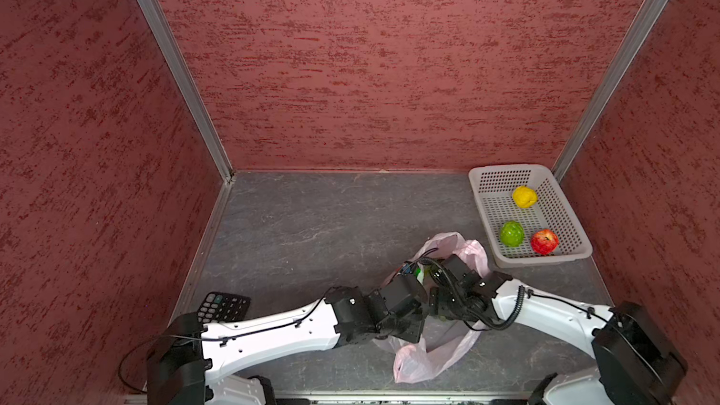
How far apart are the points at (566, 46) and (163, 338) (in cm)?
109.3
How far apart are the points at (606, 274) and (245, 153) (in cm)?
122.5
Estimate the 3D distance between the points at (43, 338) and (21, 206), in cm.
22.8
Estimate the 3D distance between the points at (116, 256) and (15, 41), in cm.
41.9
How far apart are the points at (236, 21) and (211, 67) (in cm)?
16.8
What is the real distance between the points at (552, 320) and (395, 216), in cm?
64.4
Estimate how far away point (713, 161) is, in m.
0.700
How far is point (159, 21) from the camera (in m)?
0.853
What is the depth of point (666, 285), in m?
0.805
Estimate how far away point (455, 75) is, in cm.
98.1
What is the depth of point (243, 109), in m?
1.079
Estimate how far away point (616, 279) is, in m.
0.982
